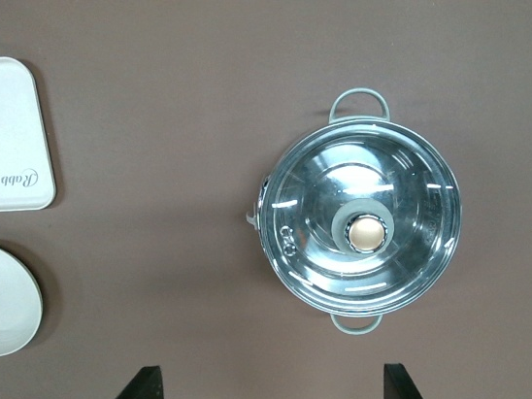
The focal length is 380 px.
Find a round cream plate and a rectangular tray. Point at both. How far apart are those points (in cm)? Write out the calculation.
Round cream plate: at (7, 300), depth ≈ 61.9 cm
Rectangular tray: at (15, 126), depth ≈ 55.9 cm
Difference across the image ≈ 27.8 cm
Depth difference = 61.9 − 55.9 = 6.0 cm
Straight-line distance = √(difference across the image² + depth difference²) = √(27.8² + 6.0²) = 28.4 cm
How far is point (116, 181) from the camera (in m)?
0.577
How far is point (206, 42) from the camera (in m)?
0.530
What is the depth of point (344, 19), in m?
0.519
